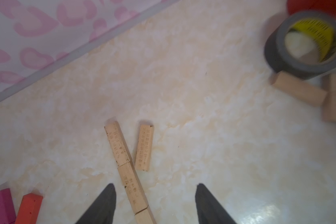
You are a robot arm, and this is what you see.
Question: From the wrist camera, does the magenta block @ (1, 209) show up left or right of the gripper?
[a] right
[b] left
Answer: b

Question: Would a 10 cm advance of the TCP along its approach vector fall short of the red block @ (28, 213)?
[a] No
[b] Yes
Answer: a

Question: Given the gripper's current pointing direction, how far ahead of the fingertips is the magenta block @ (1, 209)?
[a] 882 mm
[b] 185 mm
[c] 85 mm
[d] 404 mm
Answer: c

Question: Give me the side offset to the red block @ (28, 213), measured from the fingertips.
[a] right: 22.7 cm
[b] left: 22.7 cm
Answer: b

